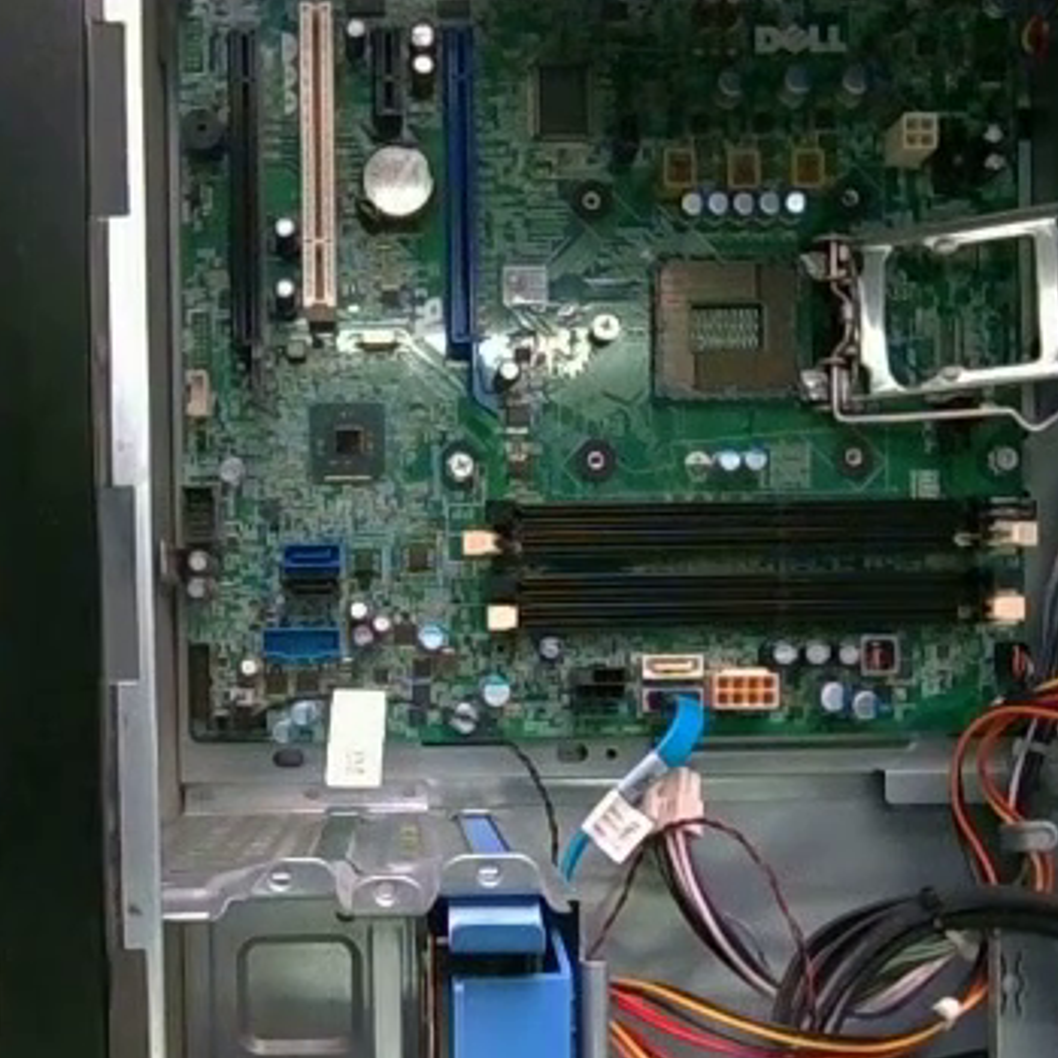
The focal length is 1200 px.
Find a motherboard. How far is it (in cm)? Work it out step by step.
Pixel: (532, 474)
Edges: (183, 342), (1032, 342)
Size in pixels = 1032 − 183 = 849 px
Actual size ≈ 23.9 cm
Distance from the camera = focal length × actual size ÷ size in pixels = 1200 × 23.9 ÷ 849 = 33.8 cm
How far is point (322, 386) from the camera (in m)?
0.343
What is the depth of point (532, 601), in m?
0.339
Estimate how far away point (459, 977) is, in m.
0.207
